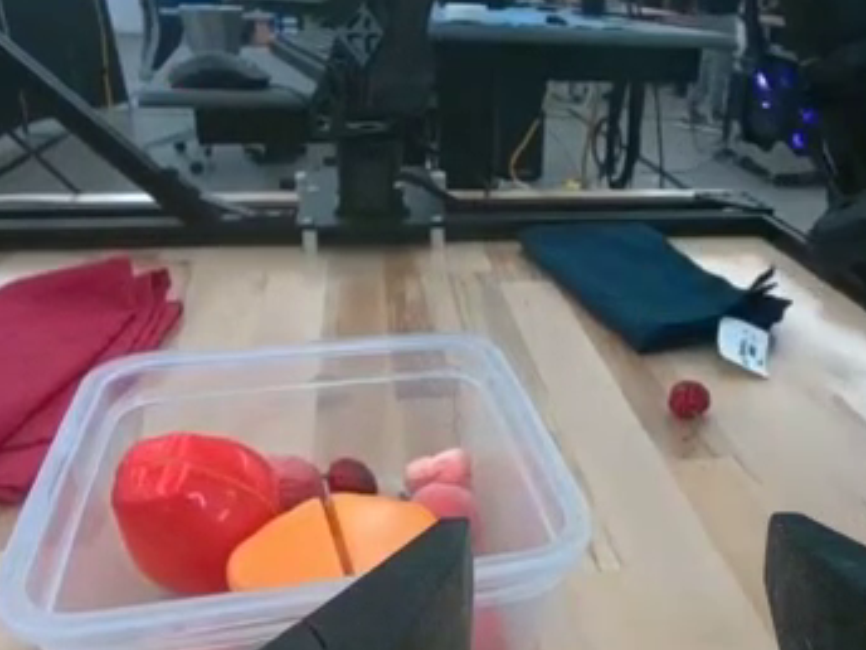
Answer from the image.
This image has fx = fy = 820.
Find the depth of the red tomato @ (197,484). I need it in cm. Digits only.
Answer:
29.0
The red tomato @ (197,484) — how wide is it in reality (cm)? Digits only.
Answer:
5.3
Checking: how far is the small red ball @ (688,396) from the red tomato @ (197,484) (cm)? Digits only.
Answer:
26.4
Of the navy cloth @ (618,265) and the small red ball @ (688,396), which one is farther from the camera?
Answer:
navy cloth
